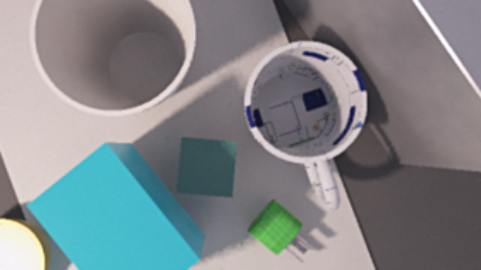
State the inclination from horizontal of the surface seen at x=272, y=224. 1 deg
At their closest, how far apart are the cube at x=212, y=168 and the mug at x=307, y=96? 1.3cm
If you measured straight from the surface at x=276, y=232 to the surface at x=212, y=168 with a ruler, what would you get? 6.8cm
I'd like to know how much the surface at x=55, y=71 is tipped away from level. 84 deg
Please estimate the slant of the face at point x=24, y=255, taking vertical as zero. 90 deg
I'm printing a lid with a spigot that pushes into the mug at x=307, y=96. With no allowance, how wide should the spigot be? 7.1cm
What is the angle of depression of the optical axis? 88 deg
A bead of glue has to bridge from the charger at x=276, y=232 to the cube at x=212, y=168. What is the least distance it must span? 2.7cm
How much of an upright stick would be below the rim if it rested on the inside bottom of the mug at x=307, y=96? 8.0cm
